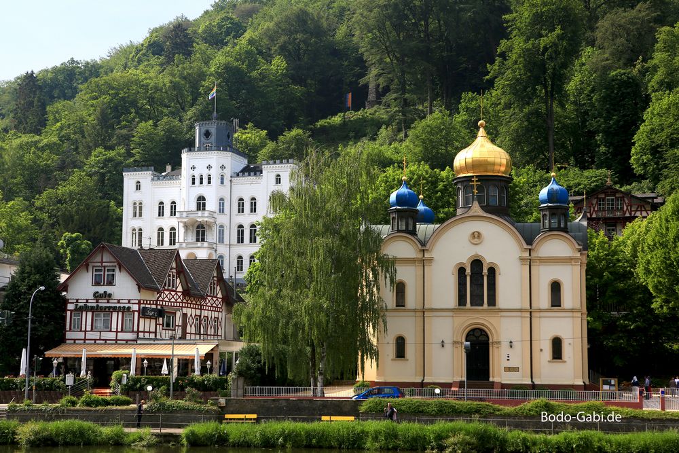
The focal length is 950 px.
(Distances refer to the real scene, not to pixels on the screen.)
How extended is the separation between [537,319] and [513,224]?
539 cm

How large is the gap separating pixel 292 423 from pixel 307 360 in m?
6.75

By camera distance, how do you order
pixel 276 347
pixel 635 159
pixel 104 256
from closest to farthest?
pixel 276 347, pixel 104 256, pixel 635 159

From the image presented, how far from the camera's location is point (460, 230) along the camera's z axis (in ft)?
169

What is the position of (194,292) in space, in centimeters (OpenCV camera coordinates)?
(-987, 449, 6475)

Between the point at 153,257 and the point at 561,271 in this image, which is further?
the point at 153,257

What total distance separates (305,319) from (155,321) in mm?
18319

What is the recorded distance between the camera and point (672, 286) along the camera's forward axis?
168 ft

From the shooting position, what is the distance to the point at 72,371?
189 ft

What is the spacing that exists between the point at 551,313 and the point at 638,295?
9.28 m

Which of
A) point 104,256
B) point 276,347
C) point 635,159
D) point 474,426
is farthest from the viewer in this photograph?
point 635,159

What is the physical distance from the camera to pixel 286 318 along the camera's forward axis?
1781 inches

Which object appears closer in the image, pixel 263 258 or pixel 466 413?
pixel 466 413

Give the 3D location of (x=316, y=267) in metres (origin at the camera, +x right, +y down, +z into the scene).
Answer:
(-1.08, 1.94, 45.34)

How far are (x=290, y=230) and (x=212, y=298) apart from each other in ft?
75.8

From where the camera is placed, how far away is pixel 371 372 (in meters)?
52.1

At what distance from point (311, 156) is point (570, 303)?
51.5ft

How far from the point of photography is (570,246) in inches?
1991

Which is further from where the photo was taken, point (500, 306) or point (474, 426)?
point (500, 306)

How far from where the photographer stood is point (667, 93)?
78.4 metres

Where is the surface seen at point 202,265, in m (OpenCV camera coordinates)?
(-9.96, 2.80, 68.88)

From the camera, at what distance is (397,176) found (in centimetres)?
6994

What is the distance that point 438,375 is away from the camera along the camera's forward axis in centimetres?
5075
